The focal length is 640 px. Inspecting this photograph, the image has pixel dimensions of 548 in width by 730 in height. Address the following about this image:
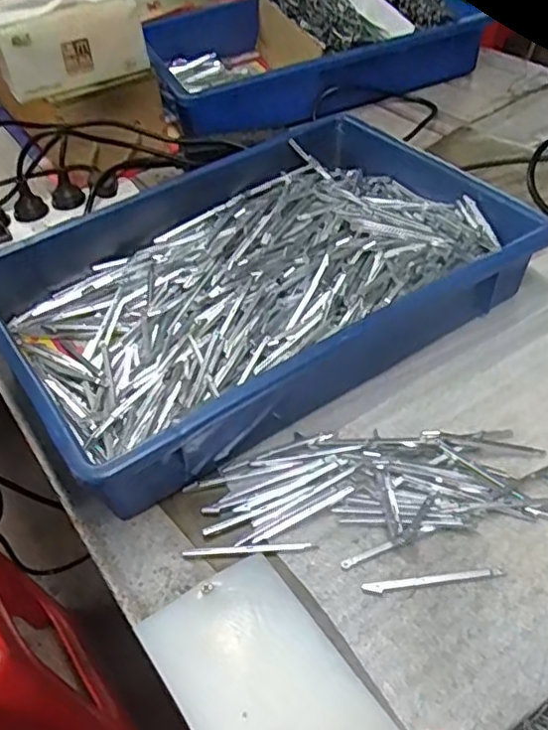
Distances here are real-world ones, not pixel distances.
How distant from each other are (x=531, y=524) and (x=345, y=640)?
0.491 feet

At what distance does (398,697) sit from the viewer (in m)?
0.35

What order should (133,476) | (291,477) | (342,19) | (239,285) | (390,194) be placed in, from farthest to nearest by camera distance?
(342,19), (390,194), (239,285), (291,477), (133,476)

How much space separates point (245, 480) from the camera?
1.510ft

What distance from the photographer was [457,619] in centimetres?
38.3

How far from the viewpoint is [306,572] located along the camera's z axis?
40.9 centimetres

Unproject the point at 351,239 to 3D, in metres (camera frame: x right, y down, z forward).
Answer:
(0.069, -0.111, 0.582)

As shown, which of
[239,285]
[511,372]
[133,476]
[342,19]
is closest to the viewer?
[133,476]

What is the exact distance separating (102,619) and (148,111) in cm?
73.3

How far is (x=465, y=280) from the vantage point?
50.5 cm

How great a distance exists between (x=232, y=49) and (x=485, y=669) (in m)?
0.85

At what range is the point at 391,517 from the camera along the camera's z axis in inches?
16.59

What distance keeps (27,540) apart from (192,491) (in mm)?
880

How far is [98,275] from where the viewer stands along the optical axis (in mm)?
604

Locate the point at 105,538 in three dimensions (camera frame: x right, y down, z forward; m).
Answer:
(-0.117, 0.121, 0.434)

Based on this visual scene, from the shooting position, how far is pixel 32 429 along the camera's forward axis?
513 mm

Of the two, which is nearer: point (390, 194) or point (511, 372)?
point (511, 372)

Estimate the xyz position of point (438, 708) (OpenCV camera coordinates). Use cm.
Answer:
(9.1, 19.1, 34.9)

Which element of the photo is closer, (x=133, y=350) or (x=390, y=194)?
(x=133, y=350)

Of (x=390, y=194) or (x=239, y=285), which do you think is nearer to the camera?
(x=239, y=285)

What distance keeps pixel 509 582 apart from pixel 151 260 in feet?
1.34

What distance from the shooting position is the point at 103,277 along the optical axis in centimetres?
60.3

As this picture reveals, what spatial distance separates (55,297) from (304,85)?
422 millimetres
